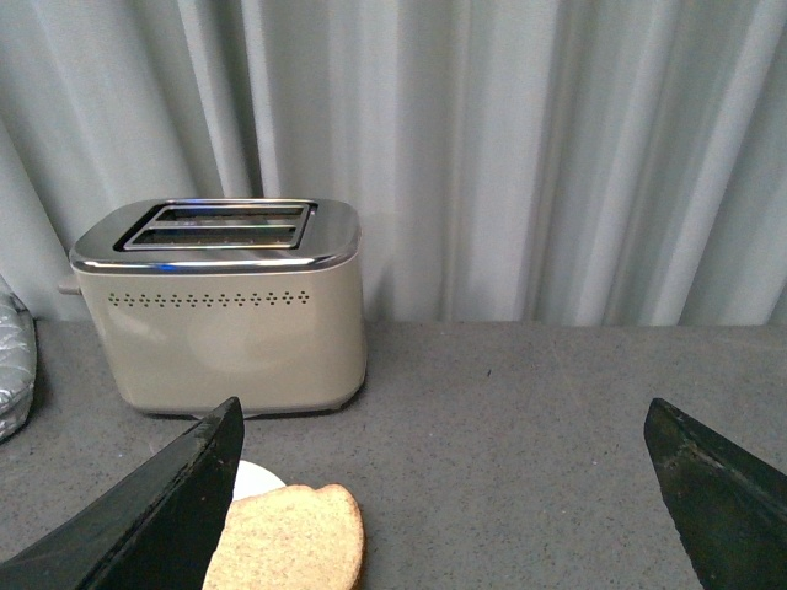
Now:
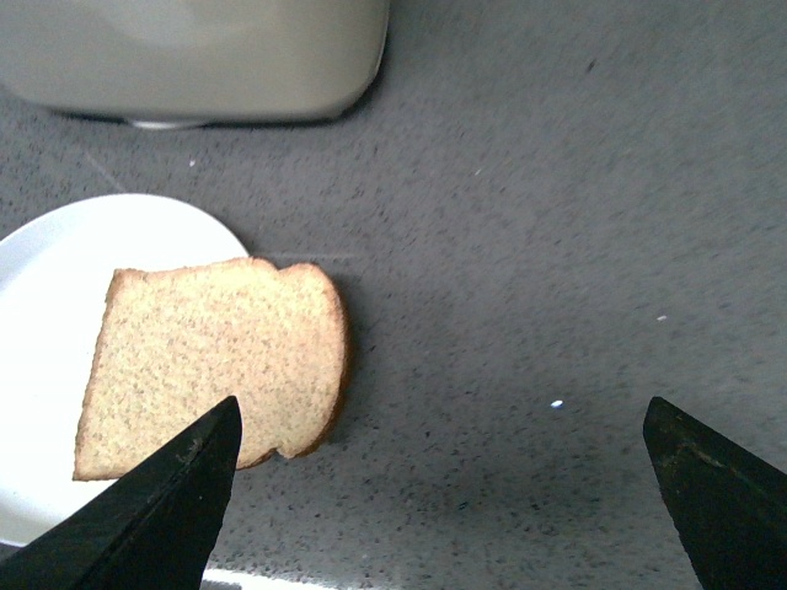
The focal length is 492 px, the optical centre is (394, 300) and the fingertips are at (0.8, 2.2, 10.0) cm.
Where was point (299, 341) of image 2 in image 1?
[332, 532]
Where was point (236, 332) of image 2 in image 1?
[287, 533]
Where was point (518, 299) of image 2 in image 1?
[469, 508]
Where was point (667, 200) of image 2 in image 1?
[550, 442]
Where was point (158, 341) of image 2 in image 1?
[227, 548]
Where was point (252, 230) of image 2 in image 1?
[286, 479]
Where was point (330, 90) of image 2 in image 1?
[337, 390]
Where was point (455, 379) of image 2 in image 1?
[435, 565]
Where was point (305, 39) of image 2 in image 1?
[327, 362]
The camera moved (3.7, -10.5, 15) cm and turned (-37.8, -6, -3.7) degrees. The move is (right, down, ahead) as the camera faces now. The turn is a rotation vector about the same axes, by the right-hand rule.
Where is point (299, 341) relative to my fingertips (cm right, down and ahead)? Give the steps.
Same point in image 1: (332, 532)
Lens distortion: small
Corrected for the turn = (332, 532) rotated by (37.8, 6, 3.7) degrees = (385, 187)
Parallax in y = 187 - 341 = -154 px
Pixels from centre = 187 - 300 = -113 px
Depth = (focal length * move down - pixels from centre * move ahead) / parallax = (492 * (-10.5) - (-113) * 15) / (-154) = (-5166 - (-1695)) / (-154) = -3471 / (-154) = 22.5 cm
Right of the camera = (x - centre x) * depth / focal length = (299 - 394) * 22.5 / 492 = -4.3 cm
Down from the camera = (y - centre y) * depth / focal length = (341 - 300) * 22.5 / 492 = 1.9 cm
Offset = (right, down, depth) - fingertips = (-4.3, 1.9, 22.5) - (0.8, 2.2, 10.0) = (-5.1, -0.3, 12.5) cm
Between the fingers? no
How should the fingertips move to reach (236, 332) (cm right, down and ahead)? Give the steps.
Same point in image 1: (287, 533)
Lens distortion: small
Corrected for the turn = (287, 533) rotated by (37.8, 6, 3.7) degrees = (344, 185)
Parallax in y = 185 - 332 = -147 px
Pixels from centre = 185 - 300 = -115 px
Depth = (focal length * move down - pixels from centre * move ahead) / parallax = (492 * (-10.5) - (-115) * 15) / (-147) = (-5166 - (-1725)) / (-147) = -3441 / (-147) = 23.4 cm
Right of the camera = (x - centre x) * depth / focal length = (236 - 394) * 23.4 / 492 = -7.5 cm
Down from the camera = (y - centre y) * depth / focal length = (332 - 300) * 23.4 / 492 = 1.5 cm
Offset = (right, down, depth) - fingertips = (-7.5, 1.5, 23.4) - (0.8, 2.2, 10.0) = (-8.3, -0.7, 13.4) cm
Between the fingers? no
